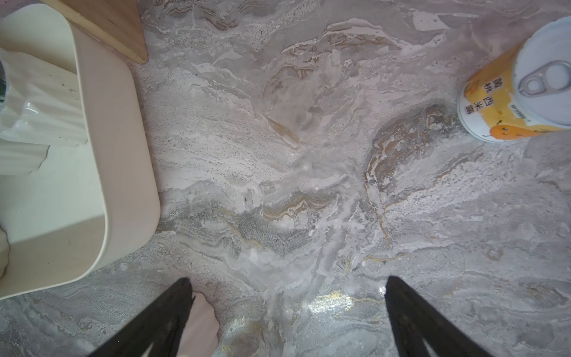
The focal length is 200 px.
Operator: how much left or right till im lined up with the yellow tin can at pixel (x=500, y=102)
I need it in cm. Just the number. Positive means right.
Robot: 17.3
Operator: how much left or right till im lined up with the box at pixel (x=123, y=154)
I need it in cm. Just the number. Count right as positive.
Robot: -17.2
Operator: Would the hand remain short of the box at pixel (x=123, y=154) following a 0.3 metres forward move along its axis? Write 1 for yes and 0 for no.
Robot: 0
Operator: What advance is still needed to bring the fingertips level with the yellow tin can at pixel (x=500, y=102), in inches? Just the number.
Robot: 4.3
